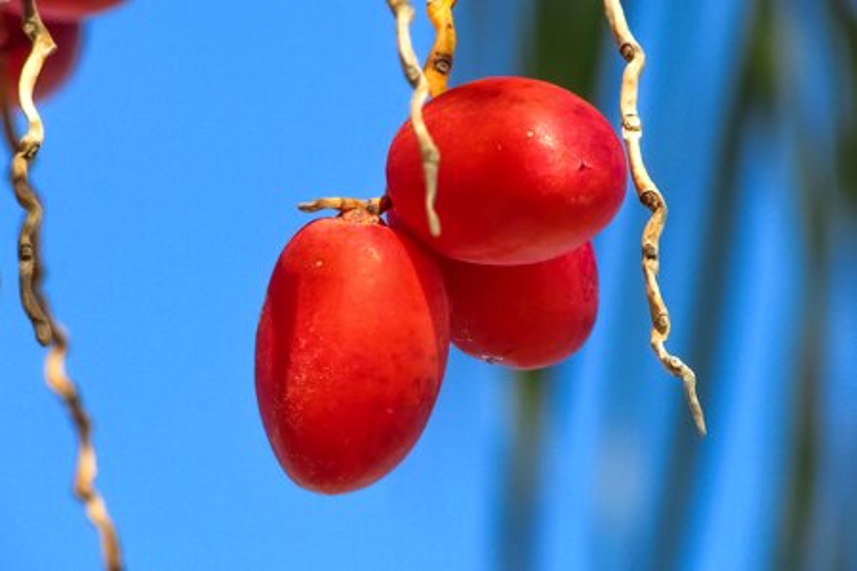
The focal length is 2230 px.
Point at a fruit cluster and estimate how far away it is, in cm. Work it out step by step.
Pixel: (431, 284)
Edge pixels: (275, 452), (595, 109)
Span in the image = √((595 − 275)² + (452 − 109)²) = 469 px
Actual span ≈ 6.2 cm
Depth = focal length × actual span / span in the image = 2230 × 6.2 / 469 = 29.5 cm
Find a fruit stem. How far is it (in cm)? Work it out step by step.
Pixel: (347, 204)
Edge pixels: (298, 206), (389, 204)
Span in the image = √((389 − 298)² + (206 − 204)²) = 91 px
Actual span ≈ 1.3 cm
Depth = focal length × actual span / span in the image = 2230 × 1.3 / 91 = 31.9 cm
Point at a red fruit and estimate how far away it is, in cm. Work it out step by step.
Pixel: (349, 351)
Edge pixels: (332, 492), (366, 216)
Span in the image = √((366 − 332)² + (492 − 216)²) = 278 px
Actual span ≈ 3.7 cm
Depth = focal length × actual span / span in the image = 2230 × 3.7 / 278 = 29.7 cm
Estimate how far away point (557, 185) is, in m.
0.29
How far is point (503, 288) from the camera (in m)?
0.32
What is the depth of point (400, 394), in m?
0.29
